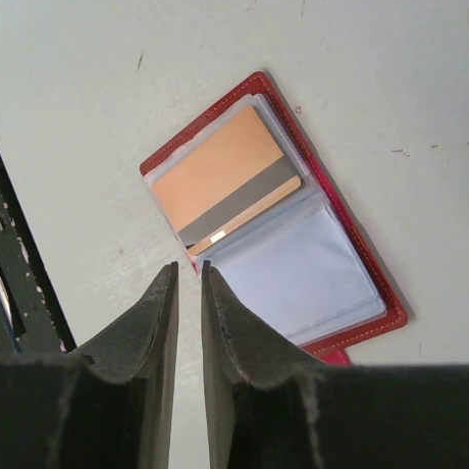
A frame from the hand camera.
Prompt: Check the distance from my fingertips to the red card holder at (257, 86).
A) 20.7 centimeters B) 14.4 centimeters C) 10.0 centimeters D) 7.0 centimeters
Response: B)

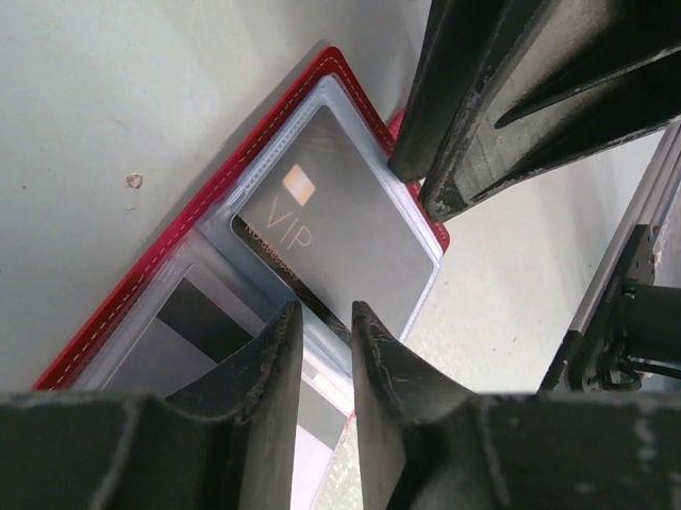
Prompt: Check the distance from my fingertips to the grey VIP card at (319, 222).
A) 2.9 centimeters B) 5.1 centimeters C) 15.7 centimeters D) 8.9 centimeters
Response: A)

